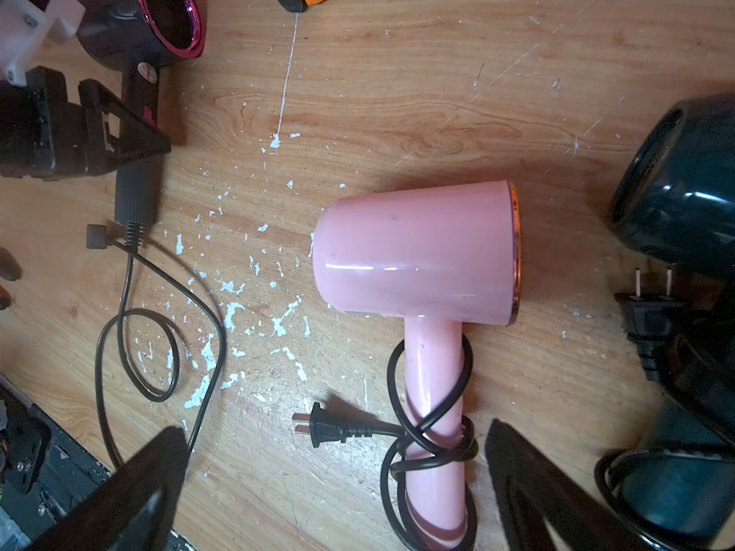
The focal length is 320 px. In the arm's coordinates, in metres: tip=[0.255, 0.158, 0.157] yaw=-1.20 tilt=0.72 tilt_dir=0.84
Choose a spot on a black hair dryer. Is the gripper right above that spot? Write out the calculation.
Black hair dryer: pixel (142, 27)
Where the gripper would land: (402, 381)
Gap right in the picture ≈ -0.232 m
Gap up in the picture ≈ 0.282 m
Picture right, in the arm's axes = (cos(yaw), sin(yaw)) = (cos(-1.20), sin(-1.20)) = (0.362, -0.932)
Picture up, in the arm's axes = (-sin(yaw), cos(yaw)) = (0.932, 0.362)
Move = gap right · picture right + gap up · picture up = -0.232 · (0.362, -0.932) + 0.282 · (0.932, 0.362) = (0.179, 0.318) m
Goal = tip + move = (0.255, 0.158) + (0.179, 0.318) = (0.434, 0.476) m
Length of the move = √(0.179² + 0.318²) = 0.365 m
Lined up (within 0.02 m)? 0.365 ≥ 0.02, so no
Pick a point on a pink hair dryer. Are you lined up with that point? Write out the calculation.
Pink hair dryer: pixel (415, 254)
Where the gripper would land: (402, 381)
Gap right in the picture ≈ 0.014 m
Gap up in the picture ≈ 0.066 m
Picture right, in the arm's axes = (cos(yaw), sin(yaw)) = (cos(-1.20), sin(-1.20)) = (0.362, -0.932)
Picture up, in the arm's axes = (-sin(yaw), cos(yaw)) = (0.932, 0.362)
Move = gap right · picture right + gap up · picture up = 0.014 · (0.362, -0.932) + 0.066 · (0.932, 0.362) = (0.067, 0.011) m
Goal = tip + move = (0.255, 0.158) + (0.067, 0.011) = (0.322, 0.169) m
Length of the move = √(0.067² + 0.011²) = 0.068 m
Lined up (within 0.02 m)? 0.068 ≥ 0.02, so no
